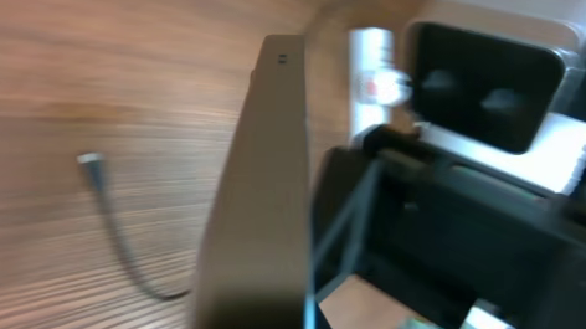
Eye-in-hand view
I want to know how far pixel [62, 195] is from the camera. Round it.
Roughly 12 inches from the viewpoint.
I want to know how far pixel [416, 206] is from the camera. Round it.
Roughly 6 inches from the viewpoint.
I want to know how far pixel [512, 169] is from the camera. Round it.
Roughly 6 inches from the viewpoint.
